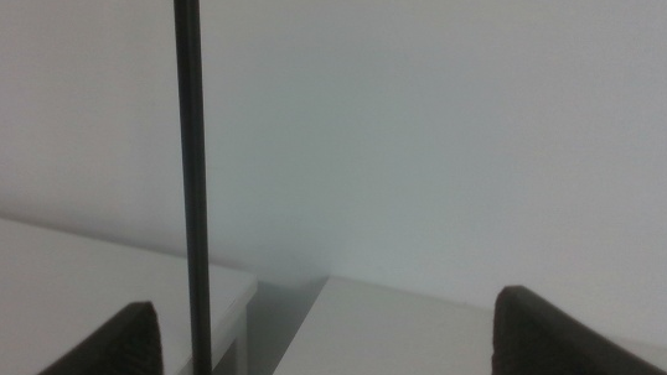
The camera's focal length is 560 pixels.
larger camera distance the thin black rod at pixel <194, 191> or the point at <407, 130>: point at <407, 130>
the point at <191, 302> depth from viewpoint (centimeters): 50.3
the point at <512, 152> or the point at <239, 269> farther away: point at <239, 269>
